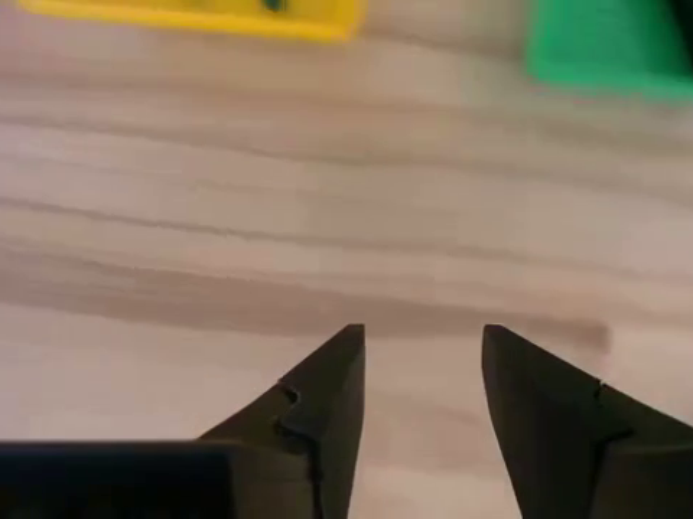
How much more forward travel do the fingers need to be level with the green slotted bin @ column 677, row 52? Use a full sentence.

Ignoring sideways offset, the green slotted bin @ column 677, row 52 is ahead of the fingertips along the gripper's axis by 12.4 cm.

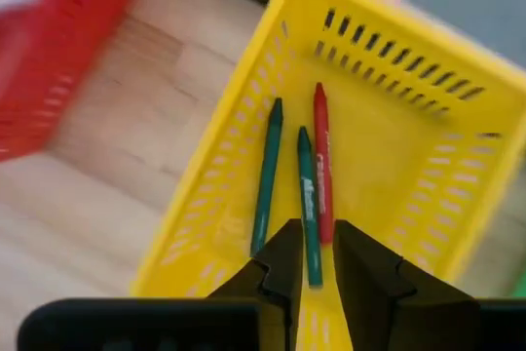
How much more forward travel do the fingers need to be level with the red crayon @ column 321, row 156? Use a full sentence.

Ignoring sideways offset, the red crayon @ column 321, row 156 is ahead of the fingertips along the gripper's axis by 7.0 cm.

